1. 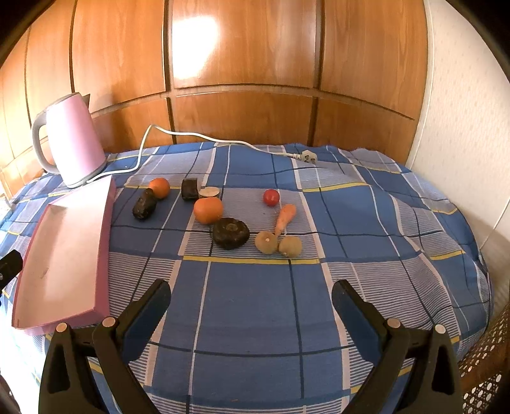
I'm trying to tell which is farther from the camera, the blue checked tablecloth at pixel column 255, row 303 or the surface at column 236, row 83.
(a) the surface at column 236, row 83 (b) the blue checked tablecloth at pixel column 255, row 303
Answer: a
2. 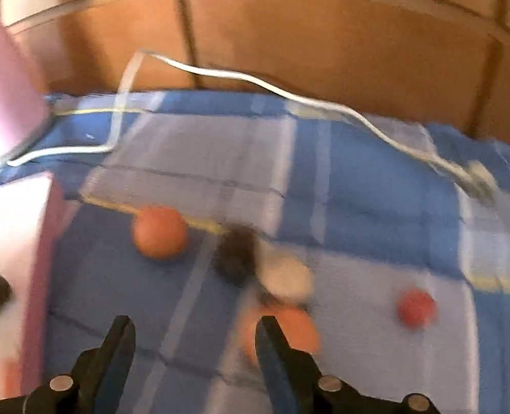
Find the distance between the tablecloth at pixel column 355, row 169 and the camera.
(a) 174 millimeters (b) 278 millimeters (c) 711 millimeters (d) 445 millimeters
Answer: b
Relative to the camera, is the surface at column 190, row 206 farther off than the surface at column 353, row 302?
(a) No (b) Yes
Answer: b
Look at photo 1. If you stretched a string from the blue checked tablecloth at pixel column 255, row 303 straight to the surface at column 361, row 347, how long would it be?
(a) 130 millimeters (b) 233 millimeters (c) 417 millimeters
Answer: a
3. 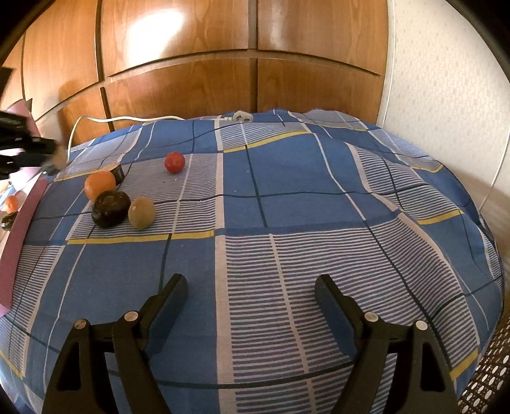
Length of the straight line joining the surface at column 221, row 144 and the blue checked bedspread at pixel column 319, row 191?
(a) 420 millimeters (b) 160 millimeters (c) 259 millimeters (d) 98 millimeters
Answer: b
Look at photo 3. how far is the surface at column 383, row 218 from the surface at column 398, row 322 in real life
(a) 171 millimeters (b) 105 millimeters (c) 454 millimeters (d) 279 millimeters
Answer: b
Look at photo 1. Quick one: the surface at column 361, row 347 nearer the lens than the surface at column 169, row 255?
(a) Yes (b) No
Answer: a
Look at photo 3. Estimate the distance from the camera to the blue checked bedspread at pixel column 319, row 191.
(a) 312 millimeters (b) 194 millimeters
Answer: b
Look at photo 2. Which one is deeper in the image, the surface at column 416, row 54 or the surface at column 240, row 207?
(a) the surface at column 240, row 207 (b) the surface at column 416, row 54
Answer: b
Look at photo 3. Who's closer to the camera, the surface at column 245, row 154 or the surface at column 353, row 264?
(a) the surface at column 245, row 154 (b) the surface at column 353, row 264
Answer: b
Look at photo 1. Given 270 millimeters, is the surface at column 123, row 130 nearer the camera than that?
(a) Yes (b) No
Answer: b
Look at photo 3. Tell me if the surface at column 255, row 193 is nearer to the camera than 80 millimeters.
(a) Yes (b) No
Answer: b
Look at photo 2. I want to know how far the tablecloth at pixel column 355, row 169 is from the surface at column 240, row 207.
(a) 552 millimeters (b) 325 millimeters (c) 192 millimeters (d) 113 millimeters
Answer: d
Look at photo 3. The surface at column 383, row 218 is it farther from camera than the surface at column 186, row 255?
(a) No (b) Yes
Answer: b
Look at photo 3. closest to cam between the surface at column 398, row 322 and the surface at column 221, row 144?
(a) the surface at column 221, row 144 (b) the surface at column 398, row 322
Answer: b
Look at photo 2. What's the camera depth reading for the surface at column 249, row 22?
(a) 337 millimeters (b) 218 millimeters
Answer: a
